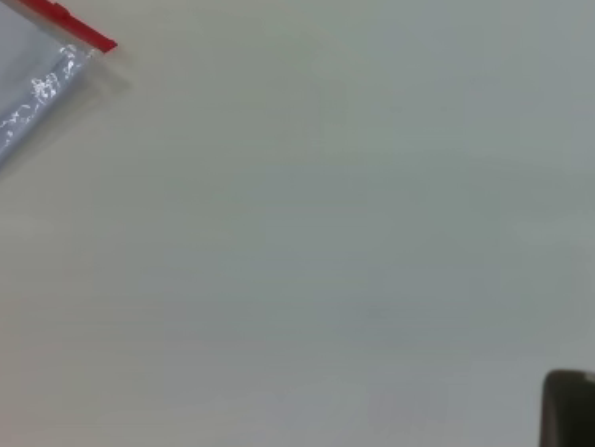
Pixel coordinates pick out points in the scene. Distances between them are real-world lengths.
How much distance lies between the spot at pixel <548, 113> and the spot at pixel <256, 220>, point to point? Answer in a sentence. The estimated distance from the spot at pixel <256, 220> to the spot at pixel <548, 113> is 18.2 centimetres.
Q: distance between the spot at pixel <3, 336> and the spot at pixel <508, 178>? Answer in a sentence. The spot at pixel <508, 178> lies at a distance from the spot at pixel <3, 336> of about 27.8 centimetres.
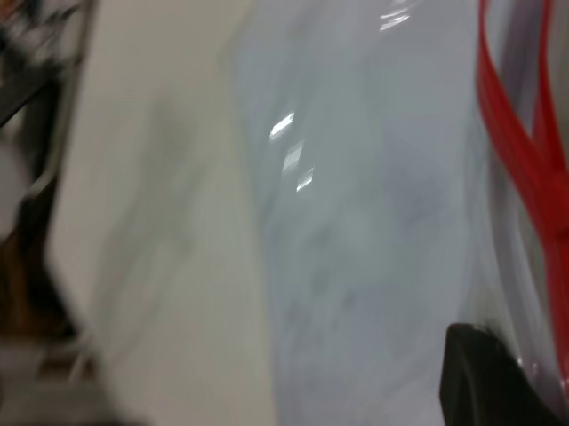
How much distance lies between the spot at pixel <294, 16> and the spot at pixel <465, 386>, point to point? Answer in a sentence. The estimated distance from the spot at pixel <465, 386> to the spot at pixel <294, 16> is 25.0 centimetres.
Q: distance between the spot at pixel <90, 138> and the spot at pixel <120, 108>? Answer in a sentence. The spot at pixel <120, 108> lies at a distance from the spot at pixel <90, 138> of about 10.1 centimetres.
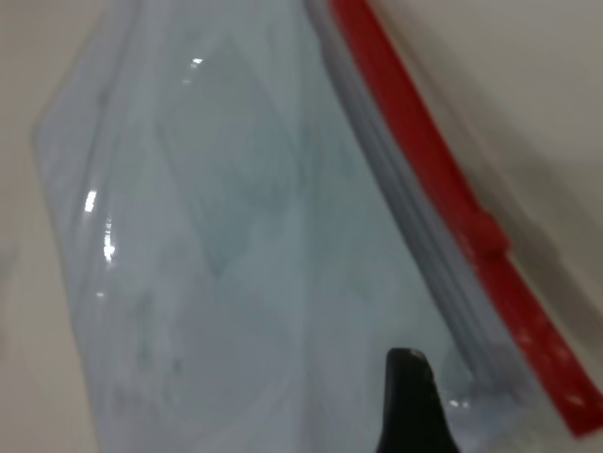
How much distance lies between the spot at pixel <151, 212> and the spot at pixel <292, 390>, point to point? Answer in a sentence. The estimated distance from the spot at pixel <292, 390> to the spot at pixel <151, 212> is 12.3 centimetres.
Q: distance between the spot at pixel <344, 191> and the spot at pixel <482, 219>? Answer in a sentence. The spot at pixel <482, 219> lies at a distance from the spot at pixel <344, 191> of about 6.5 centimetres.
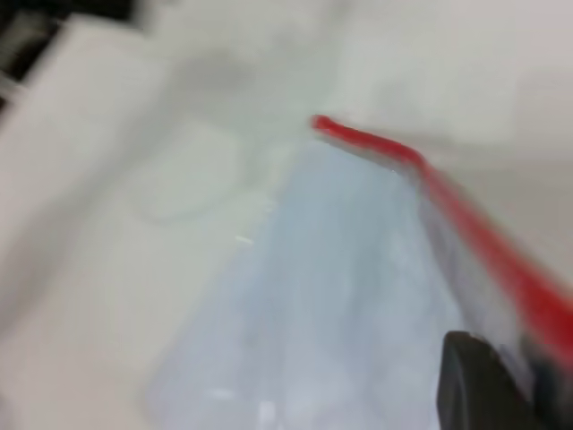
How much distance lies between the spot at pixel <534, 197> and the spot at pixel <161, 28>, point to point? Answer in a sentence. The estimated distance from the spot at pixel <161, 28> to the spot at pixel <534, 197> is 41.9 centimetres.
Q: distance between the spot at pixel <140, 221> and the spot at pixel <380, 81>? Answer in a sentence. The spot at pixel <380, 81> lies at a distance from the spot at pixel <140, 221> of about 22.9 centimetres.
